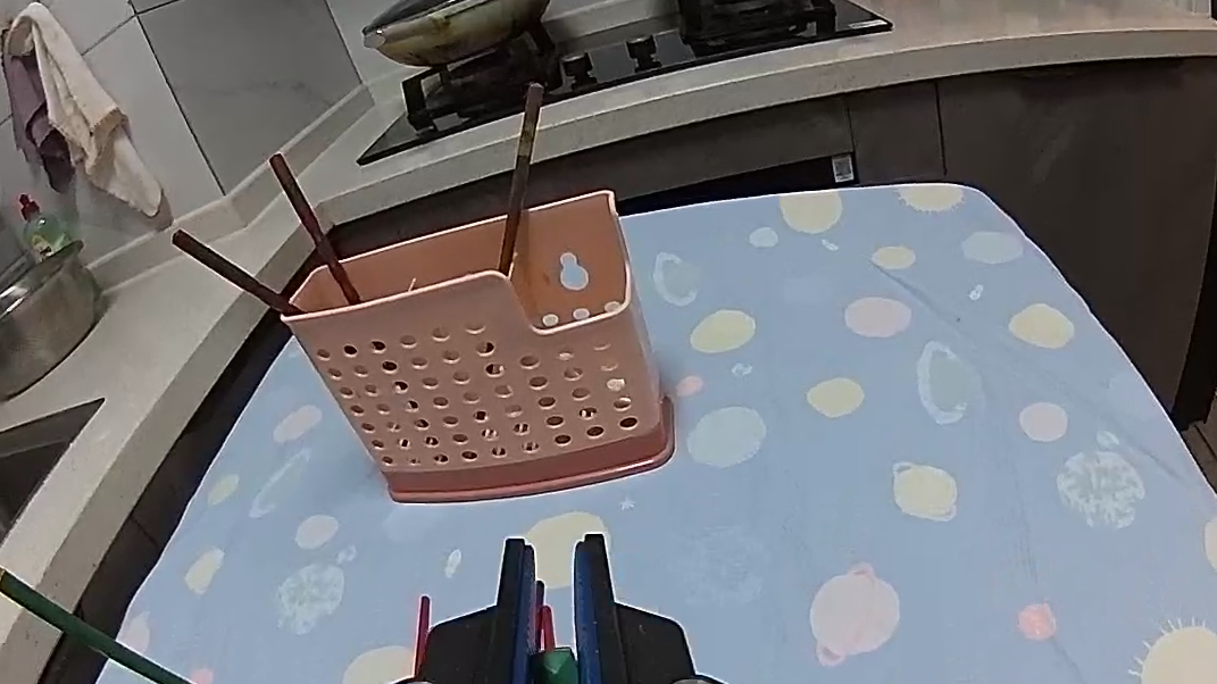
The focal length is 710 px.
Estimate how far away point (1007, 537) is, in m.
0.281
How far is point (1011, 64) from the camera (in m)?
0.650
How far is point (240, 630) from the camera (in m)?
0.388
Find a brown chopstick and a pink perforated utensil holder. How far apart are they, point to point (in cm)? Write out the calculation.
Brown chopstick: at (309, 217), depth ~ 39.5 cm
Pink perforated utensil holder: at (473, 381), depth ~ 37.0 cm
Difference across the image ~ 14.3 cm
Depth difference = 39.5 - 37.0 = 2.5 cm
Total distance = sqrt(difference across the image**2 + depth difference**2) = sqrt(14.3**2 + 2.5**2) = 14.5 cm
